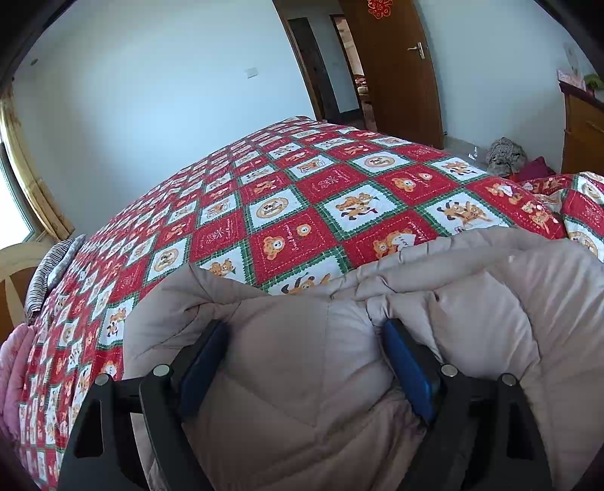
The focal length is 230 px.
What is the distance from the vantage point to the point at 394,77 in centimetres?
158.0

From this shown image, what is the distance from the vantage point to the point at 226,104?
1589mm

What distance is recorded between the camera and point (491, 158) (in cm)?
108.8

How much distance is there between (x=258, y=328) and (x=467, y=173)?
35.3 cm

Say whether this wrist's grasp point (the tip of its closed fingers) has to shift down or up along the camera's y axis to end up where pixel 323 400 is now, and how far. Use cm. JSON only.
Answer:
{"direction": "down", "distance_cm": 2.3}

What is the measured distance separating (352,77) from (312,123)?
3511mm

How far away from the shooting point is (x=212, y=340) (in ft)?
0.293

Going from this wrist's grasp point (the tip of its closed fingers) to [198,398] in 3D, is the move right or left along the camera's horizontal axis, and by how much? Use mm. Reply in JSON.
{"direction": "left", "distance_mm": 38}

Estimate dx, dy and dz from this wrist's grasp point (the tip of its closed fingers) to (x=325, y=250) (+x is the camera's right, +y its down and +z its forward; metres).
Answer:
(0.022, -0.043, 0.106)

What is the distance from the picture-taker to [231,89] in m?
1.530

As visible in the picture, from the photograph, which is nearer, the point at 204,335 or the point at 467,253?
the point at 204,335

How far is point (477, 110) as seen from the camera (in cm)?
109.7

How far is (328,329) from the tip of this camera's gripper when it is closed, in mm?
31

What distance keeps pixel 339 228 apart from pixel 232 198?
258 mm

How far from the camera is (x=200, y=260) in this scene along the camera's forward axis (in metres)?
0.299

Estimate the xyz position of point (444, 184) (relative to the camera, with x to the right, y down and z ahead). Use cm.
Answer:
(19.0, -10.2, 26.3)

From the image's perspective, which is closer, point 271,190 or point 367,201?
point 367,201

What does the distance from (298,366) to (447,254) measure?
10.3cm

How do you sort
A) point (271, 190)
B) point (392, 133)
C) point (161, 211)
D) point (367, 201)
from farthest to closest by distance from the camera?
1. point (392, 133)
2. point (161, 211)
3. point (271, 190)
4. point (367, 201)

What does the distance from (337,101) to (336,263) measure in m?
4.025

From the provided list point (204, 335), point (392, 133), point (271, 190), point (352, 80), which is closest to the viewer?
point (204, 335)

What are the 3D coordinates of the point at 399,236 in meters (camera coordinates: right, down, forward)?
(0.095, -0.023, 0.219)

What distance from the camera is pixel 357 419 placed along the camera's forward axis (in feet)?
0.255

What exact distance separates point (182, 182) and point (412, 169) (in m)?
0.782

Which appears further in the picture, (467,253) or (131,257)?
(131,257)

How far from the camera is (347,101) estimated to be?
326.3 centimetres

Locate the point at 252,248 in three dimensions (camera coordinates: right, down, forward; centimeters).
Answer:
(-6.3, -1.3, 27.9)
